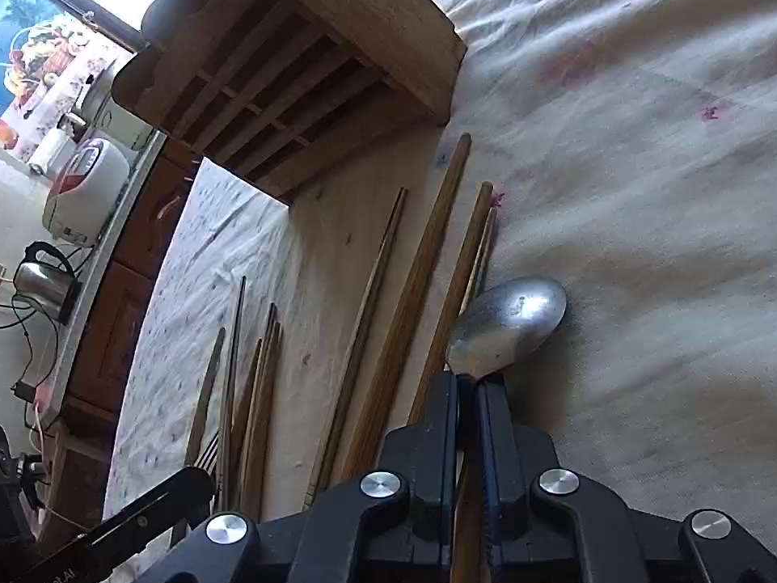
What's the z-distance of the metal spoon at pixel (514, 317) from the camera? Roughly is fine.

Roughly 12 centimeters.

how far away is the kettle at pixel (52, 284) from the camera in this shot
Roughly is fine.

That's 110 centimeters.

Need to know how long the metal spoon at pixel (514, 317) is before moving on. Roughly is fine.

It comes to about 3 centimeters.

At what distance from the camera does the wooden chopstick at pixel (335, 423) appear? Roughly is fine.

It's about 17 centimeters away.

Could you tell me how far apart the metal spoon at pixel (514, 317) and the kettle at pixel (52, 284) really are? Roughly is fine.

Approximately 155 centimeters.

